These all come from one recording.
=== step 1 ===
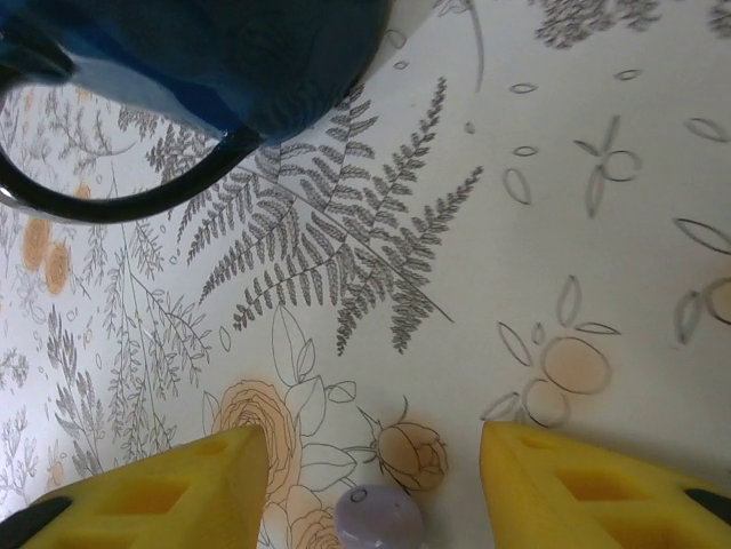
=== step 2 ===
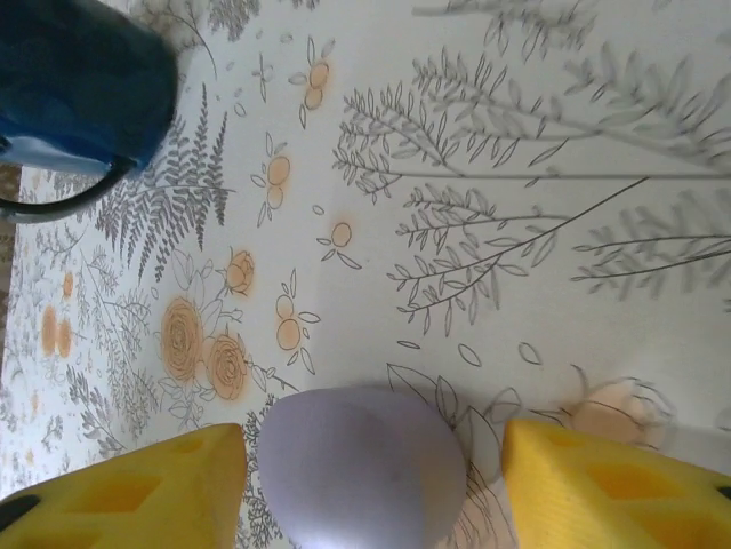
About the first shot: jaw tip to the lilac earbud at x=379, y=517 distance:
2.0 cm
